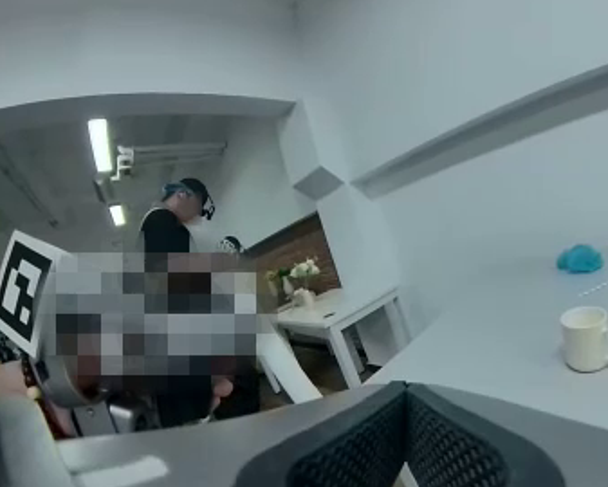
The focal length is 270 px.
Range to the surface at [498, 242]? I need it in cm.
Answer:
~115.1cm
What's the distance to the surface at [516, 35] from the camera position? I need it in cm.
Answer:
~76.9cm
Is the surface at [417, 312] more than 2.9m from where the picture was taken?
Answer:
no
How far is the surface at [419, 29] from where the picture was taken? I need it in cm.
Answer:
~116.7cm
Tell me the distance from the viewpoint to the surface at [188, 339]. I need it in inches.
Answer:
~6.5in
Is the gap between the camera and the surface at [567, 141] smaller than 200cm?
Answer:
yes
